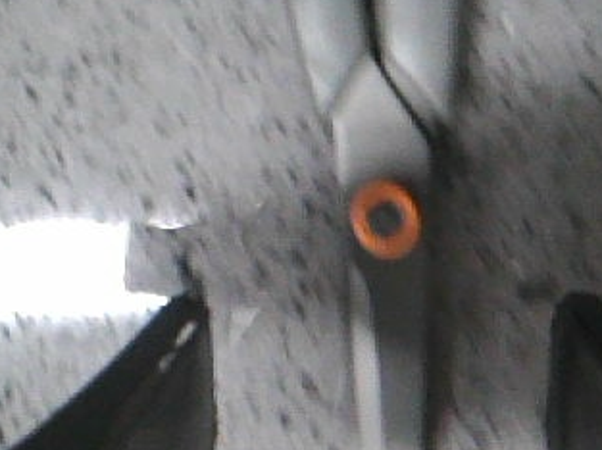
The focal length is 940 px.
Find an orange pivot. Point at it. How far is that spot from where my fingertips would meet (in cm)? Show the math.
Where the fingertips would meet: pixel (393, 362), depth ≈ 11.7 cm
Orange pivot: pixel (387, 224), depth ≈ 15.1 cm
Ahead = object depth - fingertip depth = 15.1 - 11.7 = 3.4 cm
Right of the fingertips ≈ -0.1 cm
Down from the fingertips ≈ -1.3 cm
Distance = √(ahead² + right² + down²) = √(3.4² + (-0.1)² + (-1.3)²) = 3.6 cm
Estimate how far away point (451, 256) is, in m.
0.160
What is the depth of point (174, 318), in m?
0.107
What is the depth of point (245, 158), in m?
0.160
